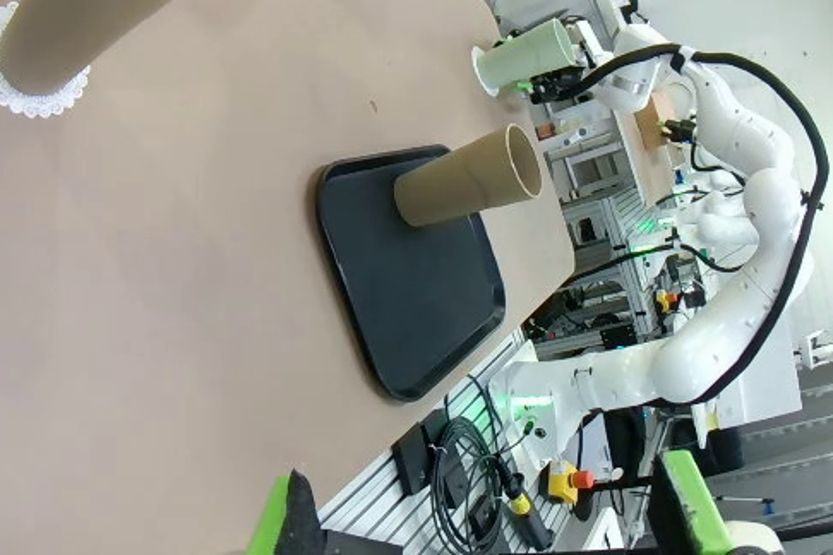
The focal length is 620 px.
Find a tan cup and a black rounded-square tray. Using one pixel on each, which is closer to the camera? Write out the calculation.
Tan cup: pixel (492, 172), depth ≈ 64.4 cm
Black rounded-square tray: pixel (424, 293), depth ≈ 73.5 cm
Compare the depths: 64.4 < 73.5
Closer to the camera: tan cup
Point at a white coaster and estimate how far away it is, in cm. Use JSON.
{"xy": [31, 105], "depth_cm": 35.3}
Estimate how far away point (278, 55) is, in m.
0.60
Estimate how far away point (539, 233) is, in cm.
110.0
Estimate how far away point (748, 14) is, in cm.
413.3
